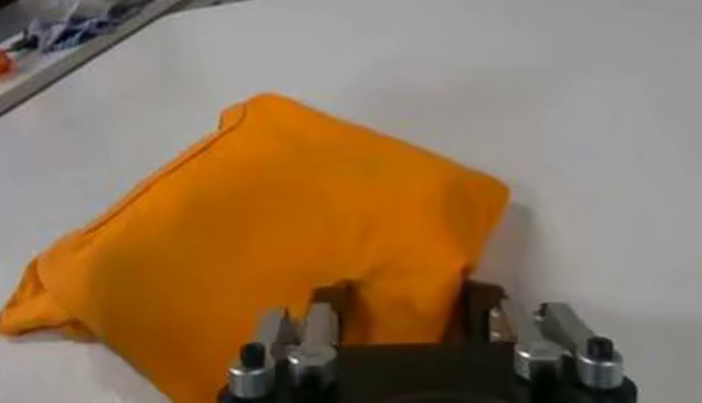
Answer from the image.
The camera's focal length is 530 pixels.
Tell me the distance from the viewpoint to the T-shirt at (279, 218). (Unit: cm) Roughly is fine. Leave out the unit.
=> 30
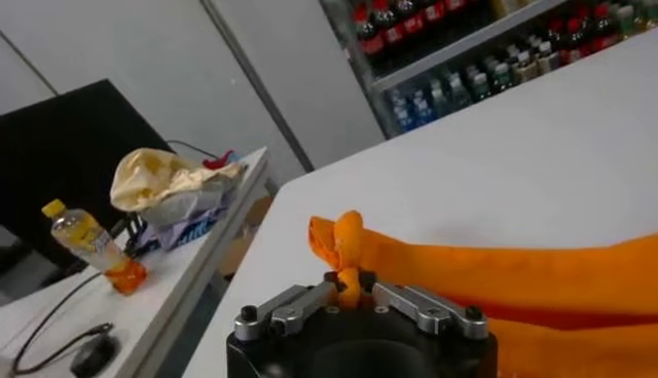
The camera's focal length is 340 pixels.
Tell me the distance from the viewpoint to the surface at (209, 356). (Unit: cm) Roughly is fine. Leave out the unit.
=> 41
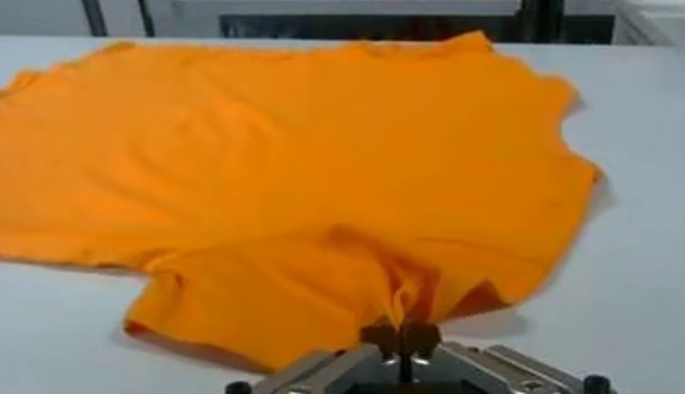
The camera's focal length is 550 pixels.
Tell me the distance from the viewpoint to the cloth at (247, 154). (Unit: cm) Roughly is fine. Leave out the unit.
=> 41
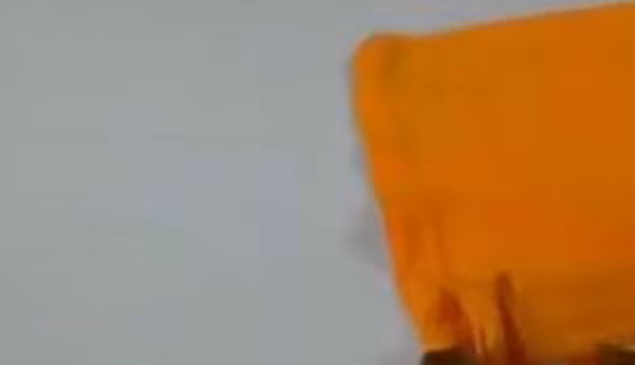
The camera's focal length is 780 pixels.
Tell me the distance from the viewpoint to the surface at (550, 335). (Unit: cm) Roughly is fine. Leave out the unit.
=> 27
